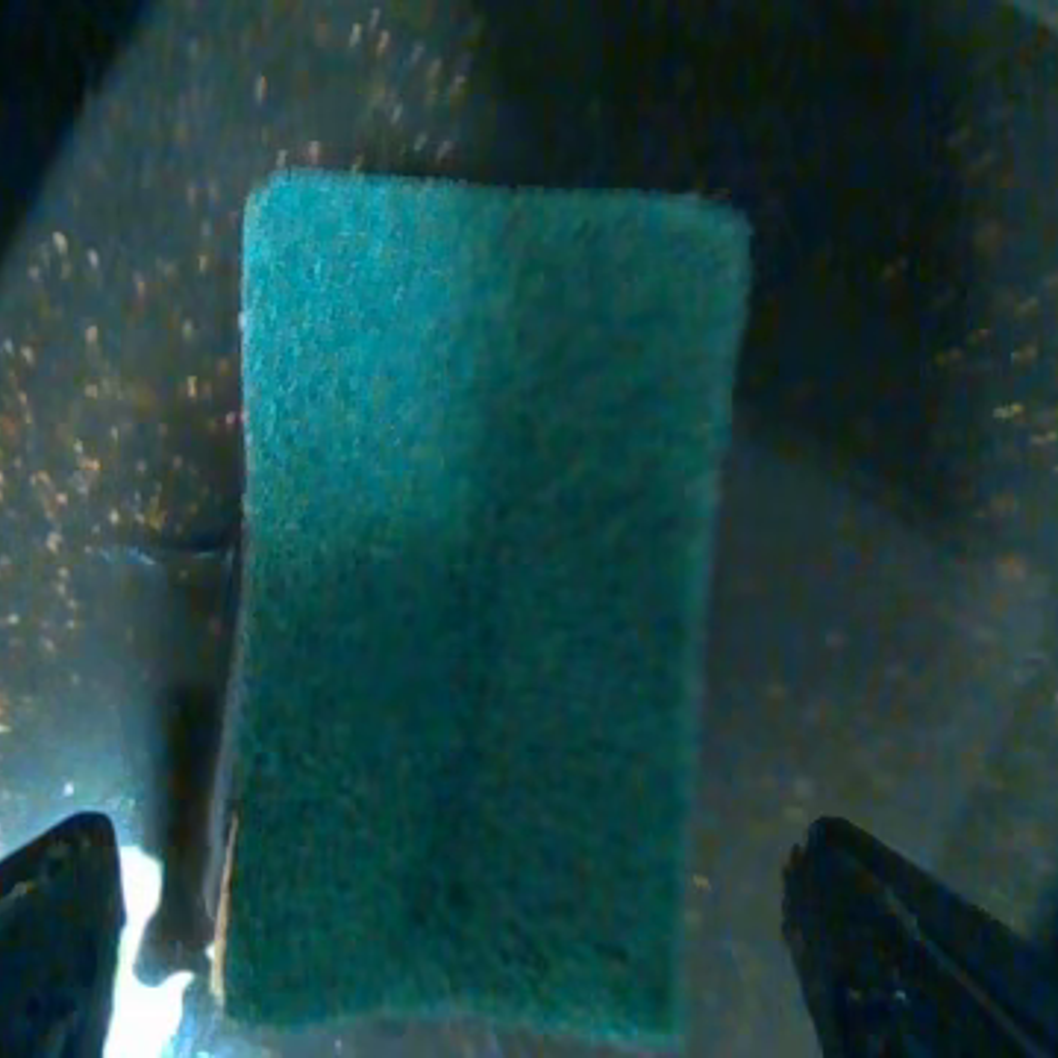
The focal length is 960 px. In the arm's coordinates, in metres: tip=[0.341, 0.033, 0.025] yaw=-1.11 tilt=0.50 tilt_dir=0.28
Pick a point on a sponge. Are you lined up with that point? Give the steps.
Sponge: pixel (480, 589)
Where the gripper would land: (443, 858)
Offset right in the image ~ 0.004 m
Offset up in the image ~ 0.028 m
Image right, in the arm's axes = (cos(yaw), sin(yaw)) = (cos(-1.11), sin(-1.11)) = (0.445, -0.896)
Image up, in the arm's axes = (-sin(yaw), cos(yaw)) = (0.896, 0.445)
Move = offset right * image right + offset up * image up = 0.004 * (0.445, -0.896) + 0.028 * (0.896, 0.445) = (0.027, 0.009) m
Target = tip + move = (0.341, 0.033) + (0.027, 0.009) = (0.368, 0.042) m
Distance to move = sqrt(0.027**2 + 0.009**2) = 0.028 m
Lined up (within 0.02 m)? 0.028 >= 0.02, so no
